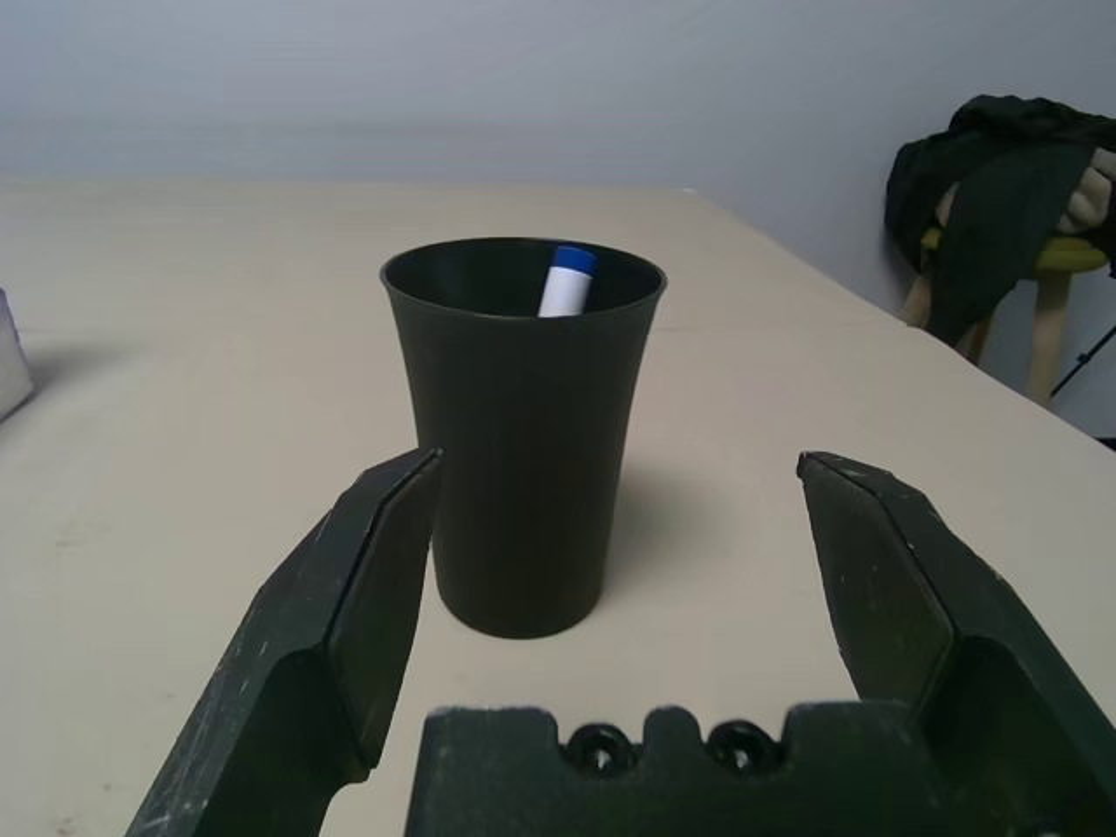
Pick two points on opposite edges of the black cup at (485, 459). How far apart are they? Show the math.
Physical size ≈ 13.5 cm
Edge pixels: (453, 611), (532, 240)
Apparent size = √((532 - 453)² + (611 - 240)²) = 379 px
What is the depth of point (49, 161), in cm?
121.1
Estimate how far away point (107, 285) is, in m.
0.557
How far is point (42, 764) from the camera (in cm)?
18.6
